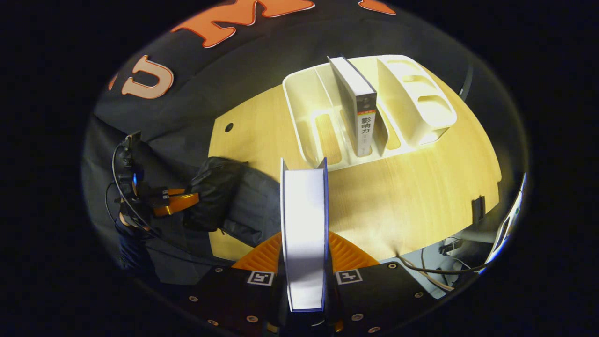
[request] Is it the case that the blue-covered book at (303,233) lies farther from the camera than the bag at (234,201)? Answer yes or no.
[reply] No
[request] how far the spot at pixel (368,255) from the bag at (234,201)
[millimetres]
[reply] The distance is about 472 mm.
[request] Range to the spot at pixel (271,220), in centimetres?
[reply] Around 42.0 cm.
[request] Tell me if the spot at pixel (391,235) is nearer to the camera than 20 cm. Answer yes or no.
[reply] No
